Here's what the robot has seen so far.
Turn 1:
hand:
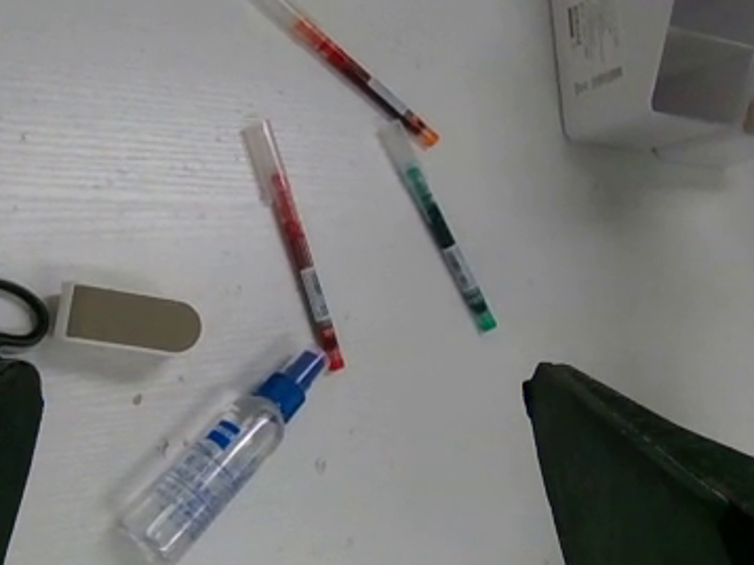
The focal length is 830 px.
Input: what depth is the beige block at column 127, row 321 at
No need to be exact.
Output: 37 cm
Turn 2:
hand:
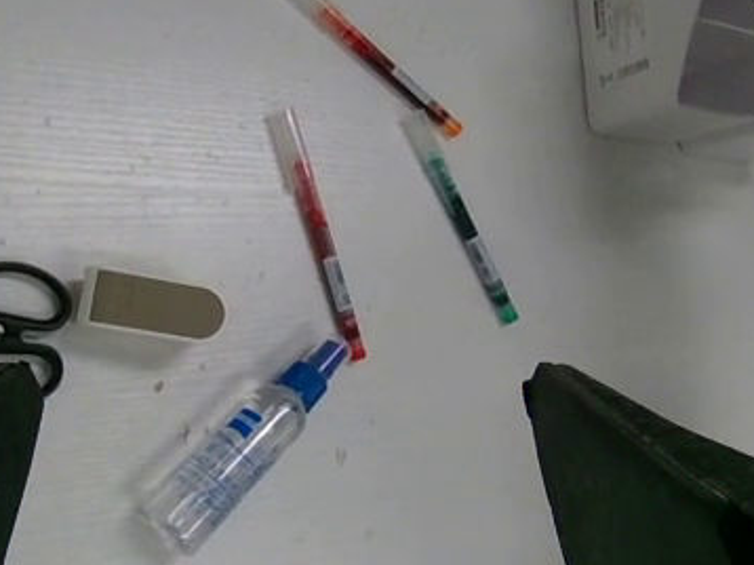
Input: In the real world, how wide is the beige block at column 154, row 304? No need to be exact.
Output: 3 cm
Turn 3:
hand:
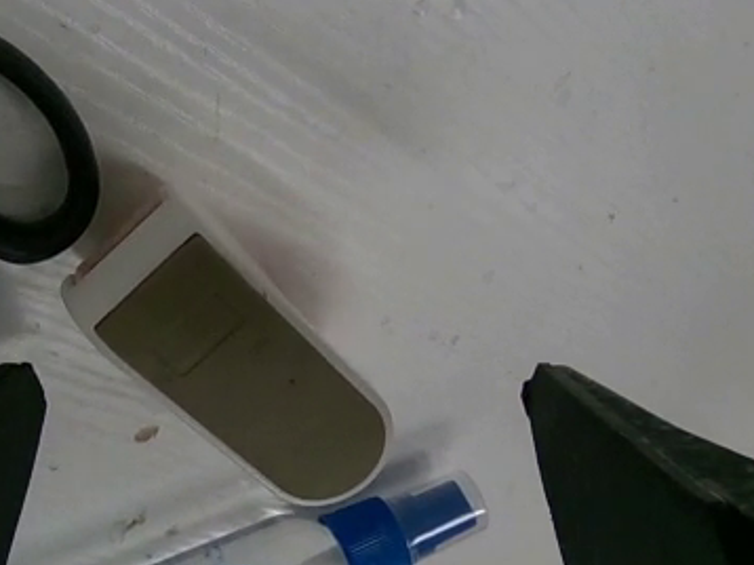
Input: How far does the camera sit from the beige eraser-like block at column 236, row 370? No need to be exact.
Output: 14 cm
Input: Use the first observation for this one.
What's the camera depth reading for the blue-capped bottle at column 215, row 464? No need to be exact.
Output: 39 cm
